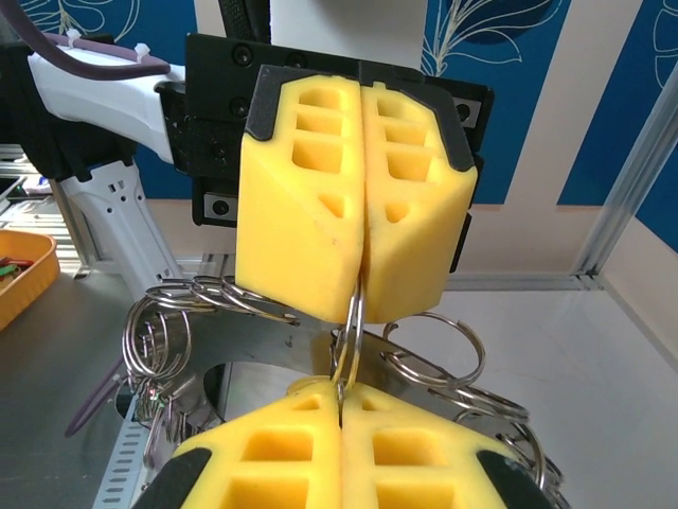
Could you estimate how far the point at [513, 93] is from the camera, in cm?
about 66.9 cm
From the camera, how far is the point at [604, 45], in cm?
about 63.3 cm
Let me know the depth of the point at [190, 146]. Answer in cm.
about 13.5 cm
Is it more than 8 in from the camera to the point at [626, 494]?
yes
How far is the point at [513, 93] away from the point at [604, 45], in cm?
about 14.4 cm
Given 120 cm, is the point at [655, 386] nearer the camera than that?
yes
